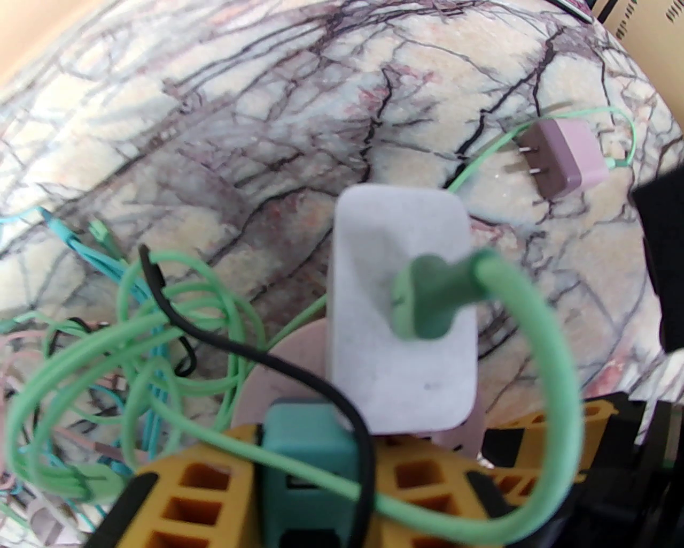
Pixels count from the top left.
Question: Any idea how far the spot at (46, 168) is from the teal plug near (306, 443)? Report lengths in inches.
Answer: Estimated: 9.6 inches.

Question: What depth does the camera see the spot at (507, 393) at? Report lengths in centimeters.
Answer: It's roughly 14.8 centimeters from the lens.

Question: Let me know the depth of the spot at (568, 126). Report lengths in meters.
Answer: Roughly 0.145 meters.

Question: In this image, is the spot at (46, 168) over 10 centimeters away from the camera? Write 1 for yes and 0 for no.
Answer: 1

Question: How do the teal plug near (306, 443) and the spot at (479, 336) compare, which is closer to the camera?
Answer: The teal plug near (306, 443) sits closer.

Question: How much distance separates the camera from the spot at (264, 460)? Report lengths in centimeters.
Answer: Somewhere near 6.8 centimeters.

